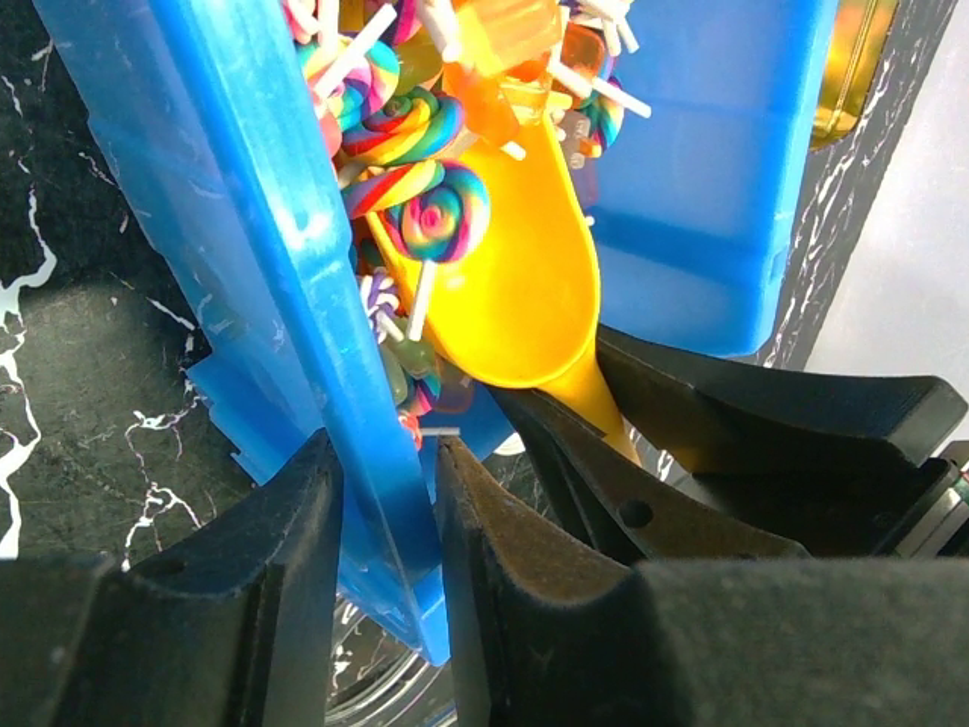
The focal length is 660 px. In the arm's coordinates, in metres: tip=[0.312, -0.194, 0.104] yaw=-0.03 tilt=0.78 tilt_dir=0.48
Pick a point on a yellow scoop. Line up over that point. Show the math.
Yellow scoop: at (515, 306)
Where the gripper would land: (211, 320)
Offset right in the image ≈ 0.075 m
Offset up in the image ≈ 0.003 m
Image right, in the arm's axes = (cos(yaw), sin(yaw)) = (cos(-0.03), sin(-0.03)) = (1.000, -0.030)
Image up, in the arm's axes = (-sin(yaw), cos(yaw)) = (0.030, 1.000)
Move = offset right × image right + offset up × image up = 0.075 × (1.000, -0.030) + 0.003 × (0.030, 1.000) = (0.075, 0.001) m
Target = tip + move = (0.312, -0.194) + (0.075, 0.001) = (0.387, -0.193) m
Length of the move = √(0.075² + 0.001²) = 0.075 m
Lined up before the move (within 0.02 m)? 0.075 ≥ 0.02, so no
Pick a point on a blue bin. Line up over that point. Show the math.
Blue bin: at (180, 64)
Where the gripper would land: (211, 320)
Offset right in the image ≈ -0.045 m
Offset up in the image ≈ 0.084 m
Image right, in the arm's axes = (cos(yaw), sin(yaw)) = (cos(-0.03), sin(-0.03)) = (1.000, -0.030)
Image up, in the arm's axes = (-sin(yaw), cos(yaw)) = (0.030, 1.000)
Move = offset right × image right + offset up × image up = -0.045 × (1.000, -0.030) + 0.084 × (0.030, 1.000) = (-0.042, 0.085) m
Target = tip + move = (0.312, -0.194) + (-0.042, 0.085) = (0.270, -0.109) m
Length of the move = √((-0.042)² + 0.085²) = 0.095 m
Lined up before the move (within 0.02 m)? 0.095 ≥ 0.02, so no
